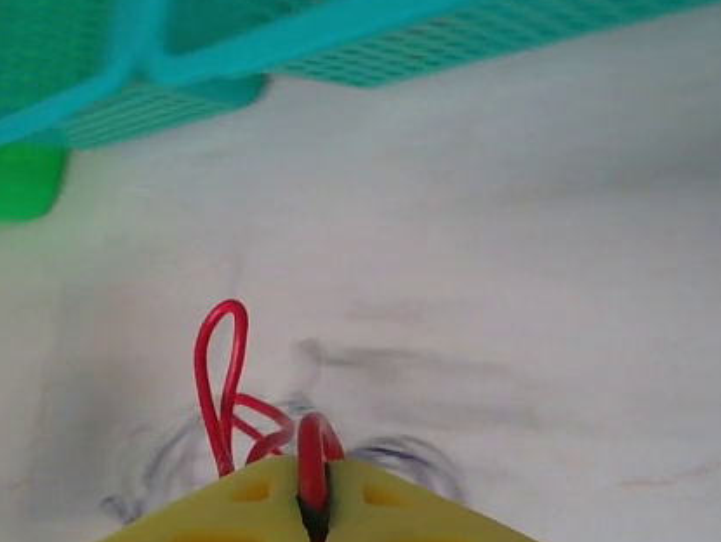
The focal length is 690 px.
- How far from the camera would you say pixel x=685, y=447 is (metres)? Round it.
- 0.22 metres
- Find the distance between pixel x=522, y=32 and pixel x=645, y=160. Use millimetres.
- 65 millimetres
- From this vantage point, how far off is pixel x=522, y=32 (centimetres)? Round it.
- 25 centimetres
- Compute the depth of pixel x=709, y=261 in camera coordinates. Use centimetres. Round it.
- 23 centimetres
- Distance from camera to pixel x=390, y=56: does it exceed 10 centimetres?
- Yes
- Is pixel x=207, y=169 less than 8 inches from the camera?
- No
